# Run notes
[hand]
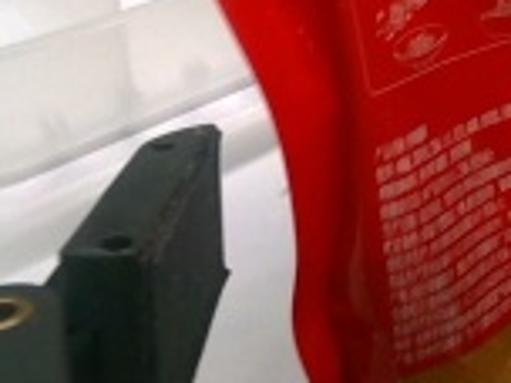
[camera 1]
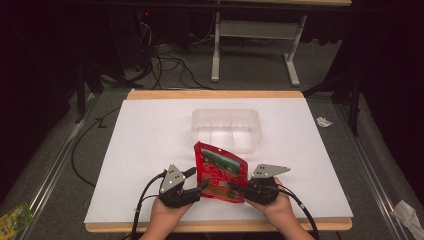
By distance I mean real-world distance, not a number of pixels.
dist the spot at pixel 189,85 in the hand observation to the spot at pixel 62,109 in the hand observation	4.6 cm
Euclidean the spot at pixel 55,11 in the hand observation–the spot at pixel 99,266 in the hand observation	19.7 cm
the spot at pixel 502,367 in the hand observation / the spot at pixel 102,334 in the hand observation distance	9.0 cm
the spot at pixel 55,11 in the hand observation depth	24.9 cm
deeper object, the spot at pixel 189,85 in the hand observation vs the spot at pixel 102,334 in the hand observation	The spot at pixel 189,85 in the hand observation
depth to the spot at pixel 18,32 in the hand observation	27.9 cm
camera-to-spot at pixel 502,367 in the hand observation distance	13.6 cm
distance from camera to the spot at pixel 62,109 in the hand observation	21.8 cm
